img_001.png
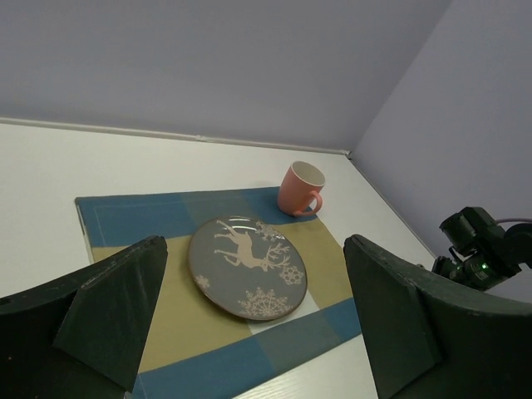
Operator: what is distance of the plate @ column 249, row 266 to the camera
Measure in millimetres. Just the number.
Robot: 556
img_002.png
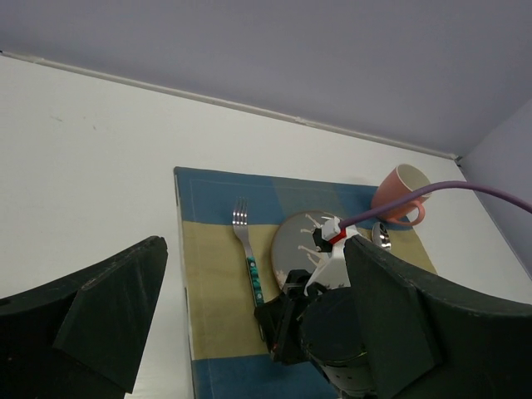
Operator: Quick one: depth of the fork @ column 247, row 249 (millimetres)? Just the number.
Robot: 487
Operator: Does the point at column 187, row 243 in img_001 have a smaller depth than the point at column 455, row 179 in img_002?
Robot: Yes.
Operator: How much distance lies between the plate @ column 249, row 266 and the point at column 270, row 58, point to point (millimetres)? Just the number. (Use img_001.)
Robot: 486
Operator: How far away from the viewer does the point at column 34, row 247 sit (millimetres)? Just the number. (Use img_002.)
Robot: 384
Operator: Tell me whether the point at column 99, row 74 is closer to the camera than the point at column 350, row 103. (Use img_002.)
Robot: Yes.
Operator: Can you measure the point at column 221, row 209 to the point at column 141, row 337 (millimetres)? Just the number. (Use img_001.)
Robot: 524
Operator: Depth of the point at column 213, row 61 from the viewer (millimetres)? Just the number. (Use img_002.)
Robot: 648
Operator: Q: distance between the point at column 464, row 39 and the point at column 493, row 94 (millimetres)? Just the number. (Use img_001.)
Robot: 170
